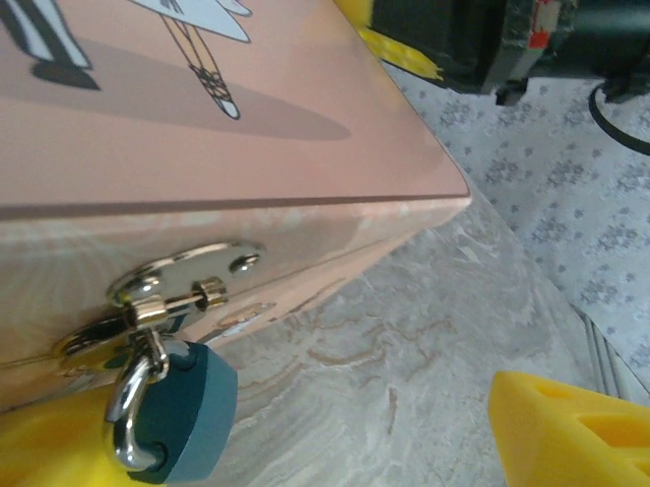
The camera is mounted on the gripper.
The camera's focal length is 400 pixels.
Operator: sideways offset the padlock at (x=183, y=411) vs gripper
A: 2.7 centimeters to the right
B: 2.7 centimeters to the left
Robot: B
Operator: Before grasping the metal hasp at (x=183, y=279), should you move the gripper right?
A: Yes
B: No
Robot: B
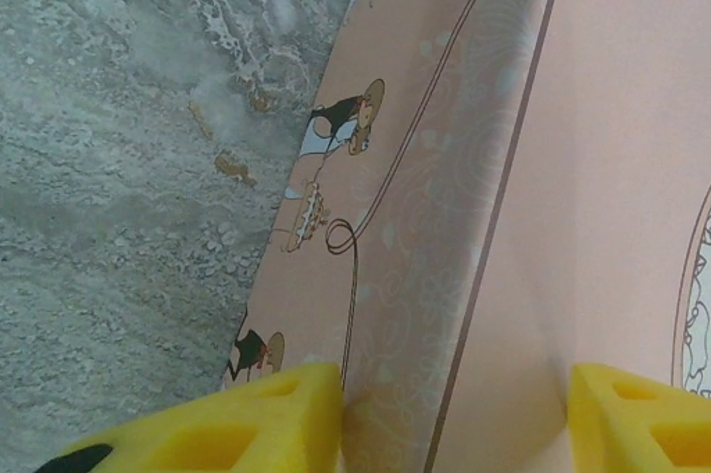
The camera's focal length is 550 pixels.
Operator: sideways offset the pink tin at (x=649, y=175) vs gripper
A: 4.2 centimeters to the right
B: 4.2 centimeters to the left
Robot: A
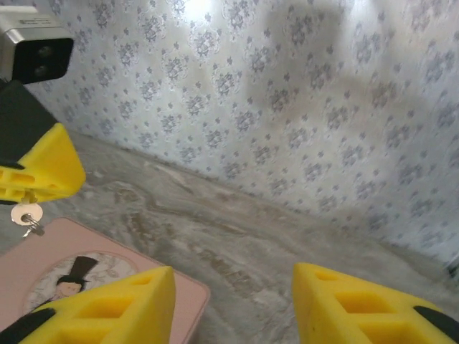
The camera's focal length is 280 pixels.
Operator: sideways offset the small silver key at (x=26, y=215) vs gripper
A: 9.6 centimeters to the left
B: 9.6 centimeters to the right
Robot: A
